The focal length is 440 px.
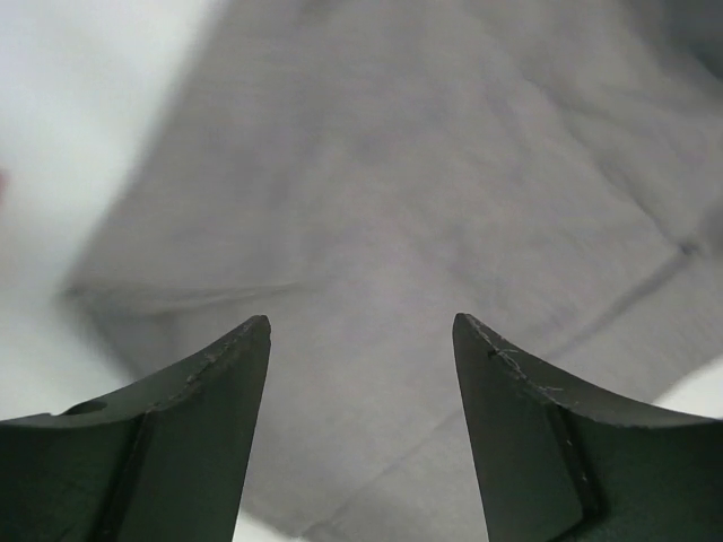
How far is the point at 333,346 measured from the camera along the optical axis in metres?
0.282

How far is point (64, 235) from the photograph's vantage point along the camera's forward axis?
0.263 meters

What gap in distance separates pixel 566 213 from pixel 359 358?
162 millimetres

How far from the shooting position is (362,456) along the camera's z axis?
0.292m

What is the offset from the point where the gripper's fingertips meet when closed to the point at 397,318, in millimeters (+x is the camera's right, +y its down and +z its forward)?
(22, 11, 133)

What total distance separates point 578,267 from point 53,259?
1.078 feet

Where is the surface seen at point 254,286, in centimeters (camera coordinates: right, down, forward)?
(-6.9, 0.7, 27.3)

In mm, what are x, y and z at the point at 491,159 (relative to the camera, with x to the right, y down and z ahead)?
(79, -72, 274)

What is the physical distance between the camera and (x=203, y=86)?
0.845 ft

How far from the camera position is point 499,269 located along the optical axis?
283 mm

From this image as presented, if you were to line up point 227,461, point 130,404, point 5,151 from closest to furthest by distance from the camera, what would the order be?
point 130,404 → point 227,461 → point 5,151

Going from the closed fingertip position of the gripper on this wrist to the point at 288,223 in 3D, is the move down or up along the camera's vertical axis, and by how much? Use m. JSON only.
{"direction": "up", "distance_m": 0.049}

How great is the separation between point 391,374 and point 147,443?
229 mm

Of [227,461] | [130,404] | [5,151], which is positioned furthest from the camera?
[5,151]

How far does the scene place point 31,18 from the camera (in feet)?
0.816

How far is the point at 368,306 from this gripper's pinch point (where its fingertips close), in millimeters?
131

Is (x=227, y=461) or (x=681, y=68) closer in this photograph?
(x=227, y=461)

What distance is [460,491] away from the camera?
300 millimetres

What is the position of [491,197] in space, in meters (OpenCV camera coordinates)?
(0.080, -0.049, 0.277)

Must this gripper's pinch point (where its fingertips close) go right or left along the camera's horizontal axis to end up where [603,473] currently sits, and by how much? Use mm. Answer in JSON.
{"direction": "right", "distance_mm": 33}

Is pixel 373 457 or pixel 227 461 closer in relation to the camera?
pixel 227 461

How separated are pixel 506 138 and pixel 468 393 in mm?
196

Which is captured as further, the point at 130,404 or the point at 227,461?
the point at 227,461

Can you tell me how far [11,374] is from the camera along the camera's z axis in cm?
27.0

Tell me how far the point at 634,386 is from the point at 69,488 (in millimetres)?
335

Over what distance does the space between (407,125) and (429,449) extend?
0.211m

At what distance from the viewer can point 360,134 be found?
26.7cm
